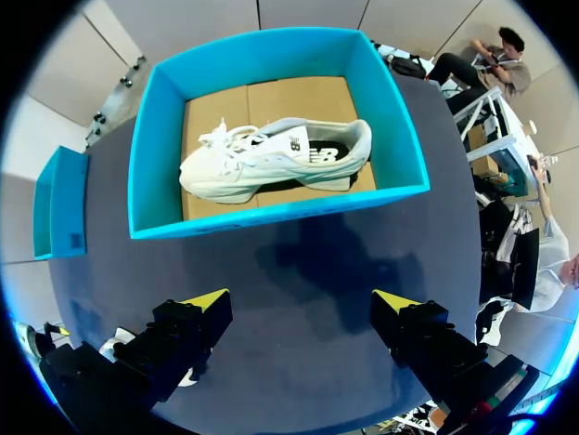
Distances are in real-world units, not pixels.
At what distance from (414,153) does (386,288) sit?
245mm

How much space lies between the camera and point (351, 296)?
0.315 metres

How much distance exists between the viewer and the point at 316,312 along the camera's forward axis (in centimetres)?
31.4

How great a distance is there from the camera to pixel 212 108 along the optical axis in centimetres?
33.4

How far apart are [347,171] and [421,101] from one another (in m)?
0.357

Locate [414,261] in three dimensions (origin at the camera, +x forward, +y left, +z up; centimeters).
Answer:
(31.8, -24.2, -8.5)

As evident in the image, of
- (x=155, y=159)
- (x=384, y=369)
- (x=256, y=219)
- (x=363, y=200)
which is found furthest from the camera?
(x=384, y=369)

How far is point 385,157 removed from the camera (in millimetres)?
270

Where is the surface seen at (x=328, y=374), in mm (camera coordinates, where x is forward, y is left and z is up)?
(303, -76, -324)

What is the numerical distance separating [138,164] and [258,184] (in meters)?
0.179

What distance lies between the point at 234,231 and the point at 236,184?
9.9 centimetres

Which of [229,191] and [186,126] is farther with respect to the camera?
[186,126]

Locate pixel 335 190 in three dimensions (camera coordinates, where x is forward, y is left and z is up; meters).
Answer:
(0.321, -0.077, 0.046)

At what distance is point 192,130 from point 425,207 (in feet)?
1.621

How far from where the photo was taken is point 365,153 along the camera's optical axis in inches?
8.84

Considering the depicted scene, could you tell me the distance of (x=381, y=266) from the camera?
0.318 metres

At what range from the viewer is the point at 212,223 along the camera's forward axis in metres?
0.185

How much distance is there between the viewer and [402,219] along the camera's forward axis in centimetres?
32.4

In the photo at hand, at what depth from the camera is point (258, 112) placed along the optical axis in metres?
0.333

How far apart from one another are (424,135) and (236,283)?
500 mm

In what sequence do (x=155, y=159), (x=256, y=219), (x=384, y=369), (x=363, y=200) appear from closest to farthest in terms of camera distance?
(x=363, y=200)
(x=256, y=219)
(x=155, y=159)
(x=384, y=369)

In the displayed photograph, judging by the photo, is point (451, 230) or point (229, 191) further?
point (451, 230)
